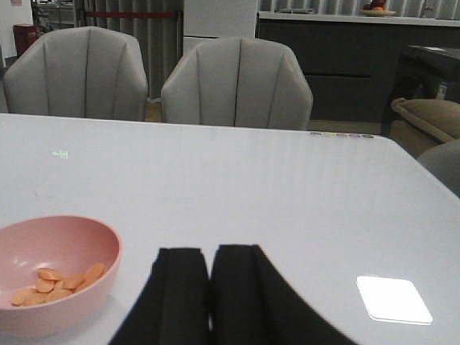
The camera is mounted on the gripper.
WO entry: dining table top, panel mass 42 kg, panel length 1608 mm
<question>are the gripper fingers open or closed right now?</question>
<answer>The gripper looks closed or nearly closed, with the two dark fingers side by side.</answer>
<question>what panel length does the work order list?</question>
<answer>1608 mm</answer>
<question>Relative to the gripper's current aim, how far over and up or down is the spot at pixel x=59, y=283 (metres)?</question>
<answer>left 0.135 metres, down 0.158 metres</answer>
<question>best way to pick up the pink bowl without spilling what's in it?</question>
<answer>Grip the rim gently, keep it level</answer>
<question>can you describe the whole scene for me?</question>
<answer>A white table fills most of the view, with a pink bowl holding some small orange pieces on the left and a flat white square on the right. Grey chairs stand behind the table, and a dark counter is in the background. The gripper's dark fingers show at the bottom edge.</answer>
